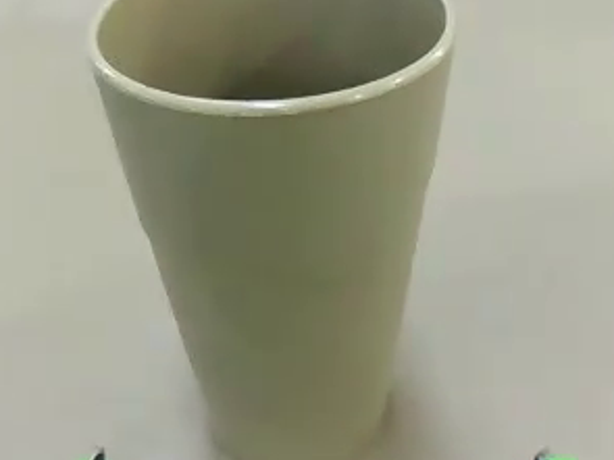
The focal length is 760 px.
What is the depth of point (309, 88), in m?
0.226
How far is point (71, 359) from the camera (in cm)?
29.6
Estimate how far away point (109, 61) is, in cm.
17.2
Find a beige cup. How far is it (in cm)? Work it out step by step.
Position in the image: (292, 284)
Edges: (131, 188), (418, 229)
Size in the image = sqrt((418 - 131)**2 + (229 - 188)**2) = 290 px
Real size ~ 7.3 cm
Distance = focal length * real size / size in the image = 760 * 7.3 / 290 = 19.1 cm
